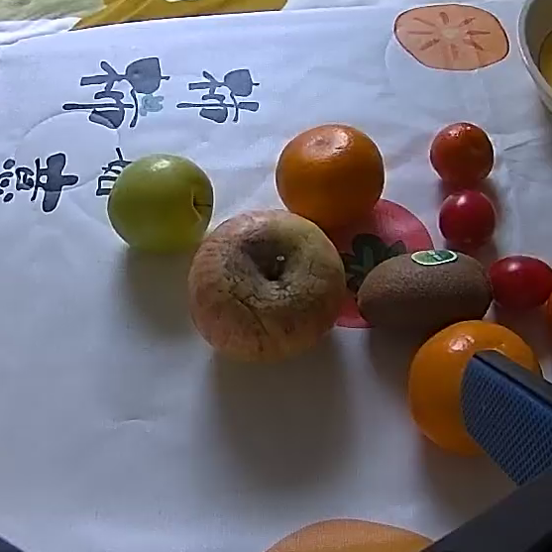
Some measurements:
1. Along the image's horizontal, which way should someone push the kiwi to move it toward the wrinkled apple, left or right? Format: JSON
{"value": "left"}
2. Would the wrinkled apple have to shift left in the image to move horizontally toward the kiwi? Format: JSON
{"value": "no"}
